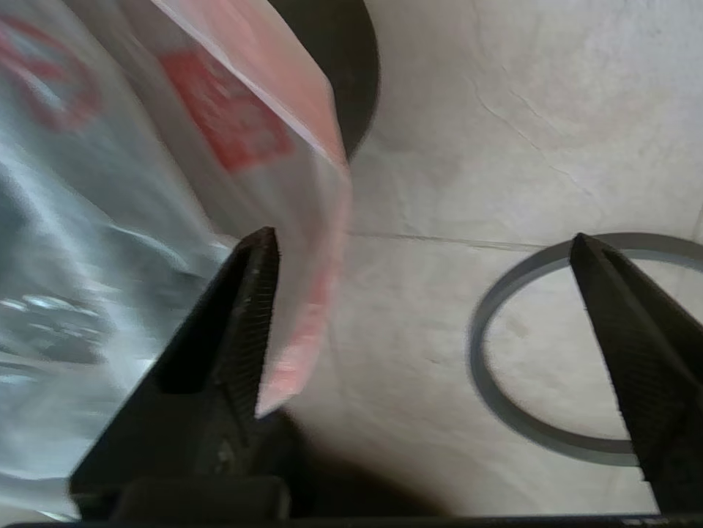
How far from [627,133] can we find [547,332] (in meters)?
0.186

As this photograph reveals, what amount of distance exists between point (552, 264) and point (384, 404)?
0.266 m

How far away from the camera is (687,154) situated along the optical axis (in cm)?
28.4

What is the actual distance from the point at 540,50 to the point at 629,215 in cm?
13.4

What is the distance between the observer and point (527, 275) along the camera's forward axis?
37.5cm

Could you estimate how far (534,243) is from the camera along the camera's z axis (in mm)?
362

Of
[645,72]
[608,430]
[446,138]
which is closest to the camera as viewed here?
[645,72]

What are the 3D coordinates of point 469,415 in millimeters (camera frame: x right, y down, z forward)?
(129, 164, 499)

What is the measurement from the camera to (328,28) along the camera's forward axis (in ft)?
1.007

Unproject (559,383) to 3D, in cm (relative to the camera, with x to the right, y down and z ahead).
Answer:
(20.0, 11.5, 43.3)

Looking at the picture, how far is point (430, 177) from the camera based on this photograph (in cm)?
36.0

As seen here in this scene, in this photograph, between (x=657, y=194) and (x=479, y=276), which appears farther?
(x=479, y=276)

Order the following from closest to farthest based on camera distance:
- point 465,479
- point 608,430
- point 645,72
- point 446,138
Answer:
point 645,72 < point 446,138 < point 608,430 < point 465,479

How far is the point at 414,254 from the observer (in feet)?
1.337

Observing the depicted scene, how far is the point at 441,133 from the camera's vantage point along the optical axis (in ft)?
1.104

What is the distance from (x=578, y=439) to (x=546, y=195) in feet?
0.916

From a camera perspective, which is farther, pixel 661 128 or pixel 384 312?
pixel 384 312

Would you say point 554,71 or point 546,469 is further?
point 546,469

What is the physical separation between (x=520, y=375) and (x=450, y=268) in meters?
0.137

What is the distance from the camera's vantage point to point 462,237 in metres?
0.381

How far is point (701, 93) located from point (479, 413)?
35.6 centimetres

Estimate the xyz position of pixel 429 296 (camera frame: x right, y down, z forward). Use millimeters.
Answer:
(72, 30, 427)

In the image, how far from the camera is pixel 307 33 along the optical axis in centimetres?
30.8
